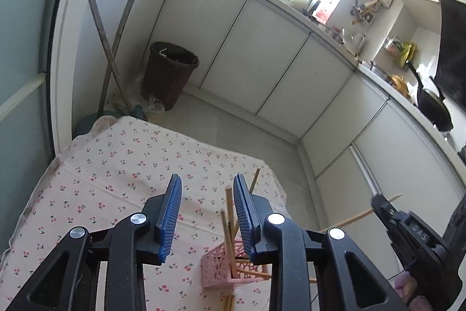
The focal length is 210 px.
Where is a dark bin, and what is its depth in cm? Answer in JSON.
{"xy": [171, 65], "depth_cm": 87.8}
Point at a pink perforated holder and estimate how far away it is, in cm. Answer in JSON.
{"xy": [215, 262], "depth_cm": 29.2}
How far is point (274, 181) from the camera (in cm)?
62.4
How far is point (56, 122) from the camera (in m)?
0.32
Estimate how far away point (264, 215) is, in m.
0.08
